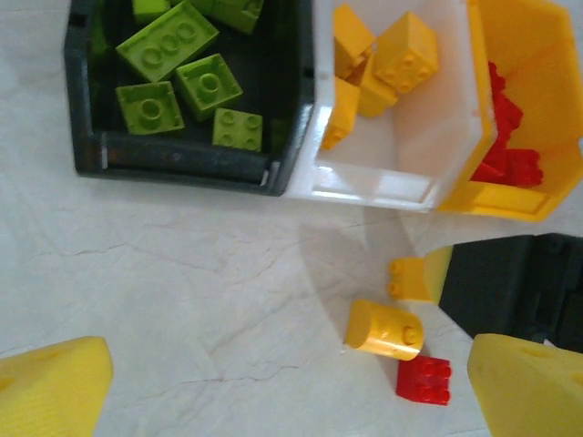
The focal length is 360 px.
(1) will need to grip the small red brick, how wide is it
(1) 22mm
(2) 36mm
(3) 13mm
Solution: 2
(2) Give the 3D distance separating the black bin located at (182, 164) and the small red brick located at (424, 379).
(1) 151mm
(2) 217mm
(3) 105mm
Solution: 2
